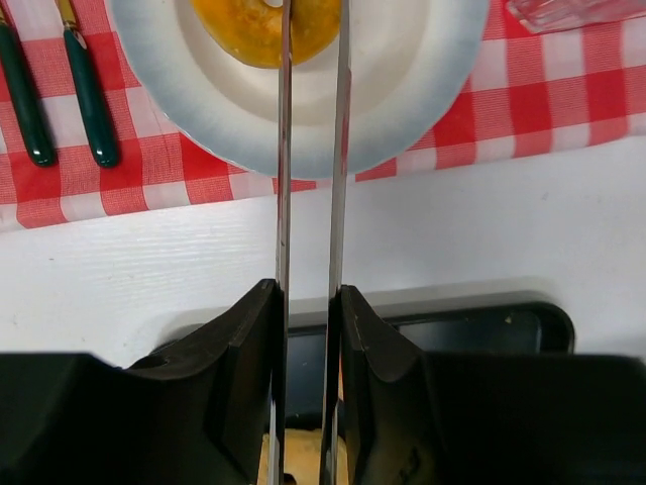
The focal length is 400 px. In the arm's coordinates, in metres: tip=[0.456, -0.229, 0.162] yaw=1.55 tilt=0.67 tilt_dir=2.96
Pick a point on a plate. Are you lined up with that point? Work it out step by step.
Plate: at (424, 96)
Where the gripper would land if lowered straight down: (290, 226)
Offset right in the image ≈ 0.079 m
Offset up in the image ≈ 0.086 m
Image right, in the arm's axes = (cos(yaw), sin(yaw)) = (cos(1.55), sin(1.55)) = (0.021, 1.000)
Image up, in the arm's axes = (-sin(yaw), cos(yaw)) = (-1.000, 0.021)
Move = offset right × image right + offset up × image up = 0.079 × (0.021, 1.000) + 0.086 × (-1.000, 0.021) = (-0.084, 0.081) m
Goal = tip + move = (0.456, -0.229) + (-0.084, 0.081) = (0.372, -0.148) m
Distance to move = √((-0.084)² + 0.081²) = 0.117 m
Lined up (within 0.02 m)? 0.117 ≥ 0.02, so no
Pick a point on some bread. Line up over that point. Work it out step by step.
Bread: at (237, 30)
Where the gripper would land if lowered straight down: (290, 226)
Offset right in the image ≈ -0.027 m
Offset up in the image ≈ 0.105 m
Image right, in the arm's axes = (cos(yaw), sin(yaw)) = (cos(1.55), sin(1.55)) = (0.021, 1.000)
Image up, in the arm's axes = (-sin(yaw), cos(yaw)) = (-1.000, 0.021)
Move = offset right × image right + offset up × image up = -0.027 × (0.021, 1.000) + 0.105 × (-1.000, 0.021) = (-0.106, -0.025) m
Goal = tip + move = (0.456, -0.229) + (-0.106, -0.025) = (0.350, -0.254) m
Distance to move = √((-0.106)² + (-0.025)²) = 0.109 m
Lined up to begin with (within 0.02 m)? 0.109 ≥ 0.02, so no
